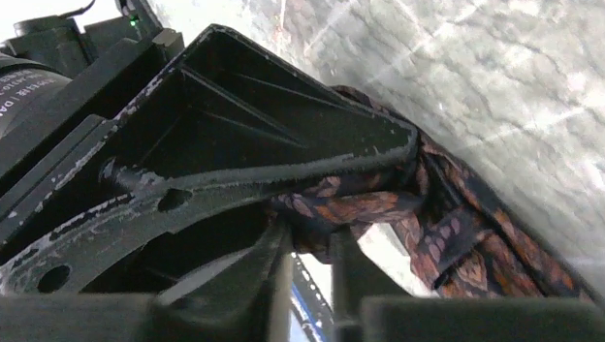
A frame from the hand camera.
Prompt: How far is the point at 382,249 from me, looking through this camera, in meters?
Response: 0.211 meters from the camera.

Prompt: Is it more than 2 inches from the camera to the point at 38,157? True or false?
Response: true

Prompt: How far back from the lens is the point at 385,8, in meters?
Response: The point at 385,8 sits about 0.136 meters away.

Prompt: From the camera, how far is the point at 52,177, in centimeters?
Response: I'd say 11.1 centimeters.

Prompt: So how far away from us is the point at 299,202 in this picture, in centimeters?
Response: It's 13.0 centimeters away.

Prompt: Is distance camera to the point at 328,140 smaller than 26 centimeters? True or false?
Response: true

